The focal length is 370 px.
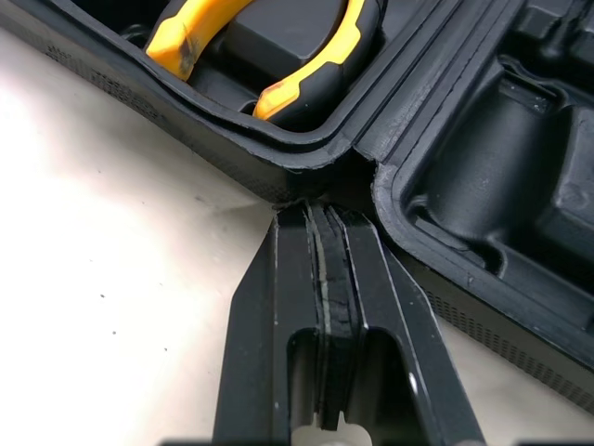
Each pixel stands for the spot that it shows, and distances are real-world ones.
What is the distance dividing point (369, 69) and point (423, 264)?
0.051 m

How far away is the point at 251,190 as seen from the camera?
10.5 cm

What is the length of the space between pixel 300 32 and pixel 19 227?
9.6cm

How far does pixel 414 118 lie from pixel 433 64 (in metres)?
0.021

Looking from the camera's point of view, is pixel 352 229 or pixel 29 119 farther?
pixel 29 119

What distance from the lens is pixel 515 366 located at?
0.091 metres

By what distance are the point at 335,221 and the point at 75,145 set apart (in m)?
0.090

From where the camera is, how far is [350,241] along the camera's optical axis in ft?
0.228

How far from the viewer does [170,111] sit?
0.086 meters

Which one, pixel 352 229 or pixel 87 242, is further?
pixel 87 242

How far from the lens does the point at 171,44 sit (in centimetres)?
9.2

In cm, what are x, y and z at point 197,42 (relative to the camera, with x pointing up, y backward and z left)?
(4.9, -10.0, 2.8)

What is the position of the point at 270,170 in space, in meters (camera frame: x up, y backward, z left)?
(0.011, -0.080, 0.006)

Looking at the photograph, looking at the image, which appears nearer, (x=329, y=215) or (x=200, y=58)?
(x=329, y=215)

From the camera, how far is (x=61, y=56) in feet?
0.366

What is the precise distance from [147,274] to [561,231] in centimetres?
10.5

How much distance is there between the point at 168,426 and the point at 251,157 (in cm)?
6.5

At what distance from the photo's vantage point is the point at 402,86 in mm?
93

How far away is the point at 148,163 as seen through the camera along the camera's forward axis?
113 millimetres

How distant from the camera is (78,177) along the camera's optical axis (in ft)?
0.360

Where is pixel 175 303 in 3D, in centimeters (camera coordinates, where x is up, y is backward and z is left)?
(-2.1, -9.6, 3.2)
